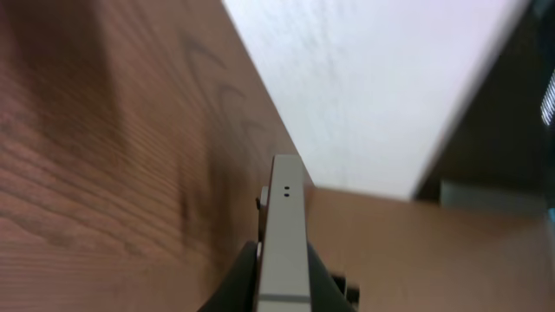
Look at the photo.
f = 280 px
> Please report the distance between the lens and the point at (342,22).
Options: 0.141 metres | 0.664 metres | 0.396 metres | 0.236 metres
0.396 metres
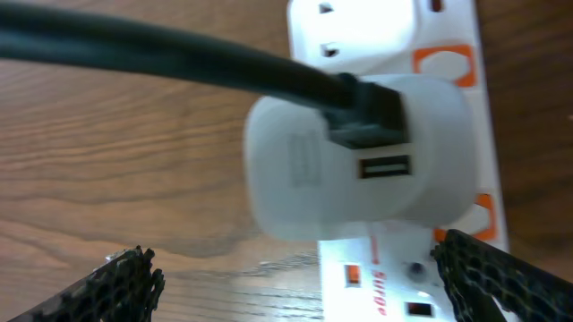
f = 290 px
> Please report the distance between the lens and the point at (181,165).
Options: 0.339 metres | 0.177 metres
0.177 metres
